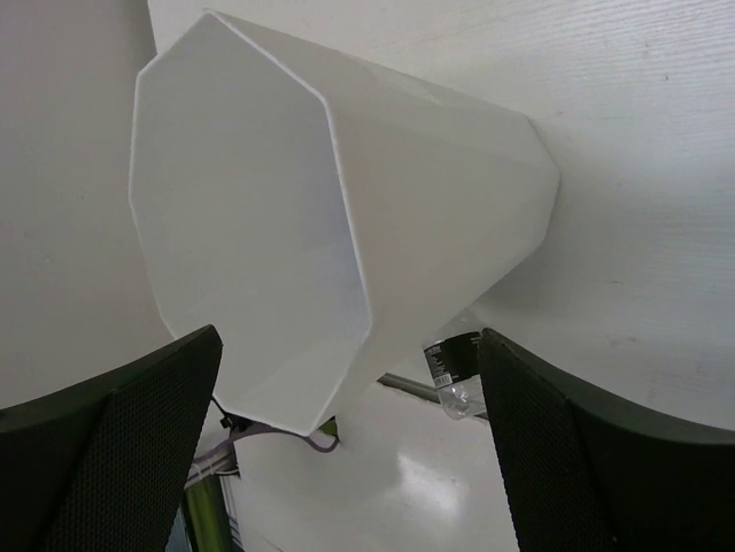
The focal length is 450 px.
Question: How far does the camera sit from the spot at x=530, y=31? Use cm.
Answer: About 37.4 centimeters from the camera.

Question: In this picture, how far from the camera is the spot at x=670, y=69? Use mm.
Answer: It's roughly 319 millimeters from the lens.

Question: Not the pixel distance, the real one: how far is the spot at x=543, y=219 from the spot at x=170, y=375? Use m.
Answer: Around 0.339 meters.

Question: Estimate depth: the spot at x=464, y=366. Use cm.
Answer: That's 43.7 centimeters.

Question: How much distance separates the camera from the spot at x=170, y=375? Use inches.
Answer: 4.3 inches.

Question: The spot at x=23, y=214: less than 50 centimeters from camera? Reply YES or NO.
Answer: NO

